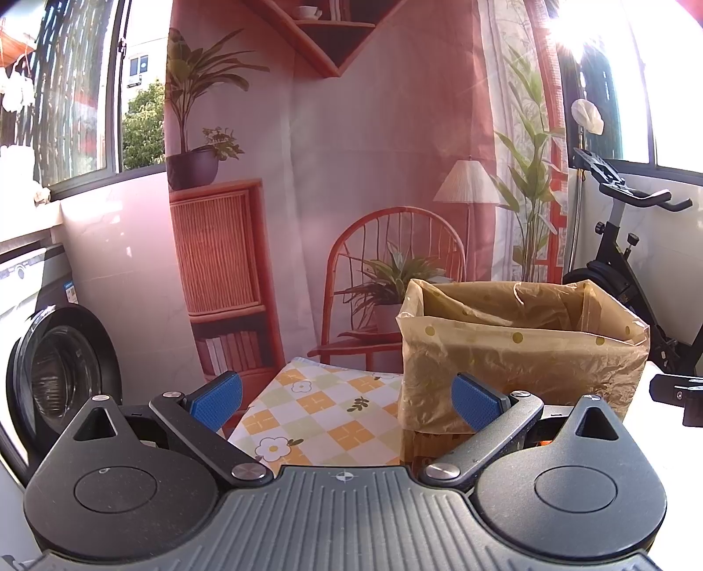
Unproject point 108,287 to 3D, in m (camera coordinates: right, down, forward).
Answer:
(-0.815, -0.035, 0.919)

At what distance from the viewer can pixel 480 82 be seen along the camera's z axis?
2.397 ft

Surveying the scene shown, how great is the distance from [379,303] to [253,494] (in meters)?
0.799

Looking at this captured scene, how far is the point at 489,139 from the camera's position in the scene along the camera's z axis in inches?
31.19

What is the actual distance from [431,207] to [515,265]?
1.256ft

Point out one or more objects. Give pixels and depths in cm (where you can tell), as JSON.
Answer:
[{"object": "washing machine", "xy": [52, 369]}, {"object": "checked floral cloth", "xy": [325, 417], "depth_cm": 53.3}]

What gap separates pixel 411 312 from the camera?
1.269ft

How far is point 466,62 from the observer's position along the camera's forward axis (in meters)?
0.700

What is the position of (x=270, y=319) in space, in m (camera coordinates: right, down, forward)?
(-0.176, 0.054, 0.760)

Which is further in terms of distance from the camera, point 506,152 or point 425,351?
point 506,152

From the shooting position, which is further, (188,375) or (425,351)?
(188,375)

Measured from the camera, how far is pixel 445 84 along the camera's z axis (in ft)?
2.323

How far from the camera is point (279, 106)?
0.625 metres

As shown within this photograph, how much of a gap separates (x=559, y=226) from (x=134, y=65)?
1691mm

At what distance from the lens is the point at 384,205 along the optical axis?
30.18 inches

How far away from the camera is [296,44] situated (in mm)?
583

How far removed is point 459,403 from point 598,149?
1.924 m

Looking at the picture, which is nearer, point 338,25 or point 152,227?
point 338,25
